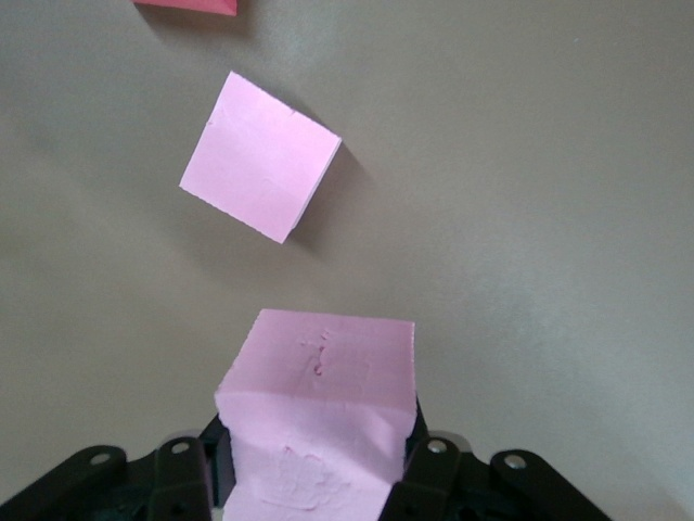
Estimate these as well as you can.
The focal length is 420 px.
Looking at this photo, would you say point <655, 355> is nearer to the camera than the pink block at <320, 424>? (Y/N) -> N.
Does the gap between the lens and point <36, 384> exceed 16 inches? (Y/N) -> N.
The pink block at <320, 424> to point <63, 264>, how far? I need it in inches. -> 9.9 inches.
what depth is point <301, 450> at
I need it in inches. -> 5.0 inches.
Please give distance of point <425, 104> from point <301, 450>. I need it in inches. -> 8.3 inches.
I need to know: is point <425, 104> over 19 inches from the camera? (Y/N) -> N.
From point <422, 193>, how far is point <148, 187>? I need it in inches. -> 7.0 inches.
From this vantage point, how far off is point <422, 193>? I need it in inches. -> 10.6 inches.
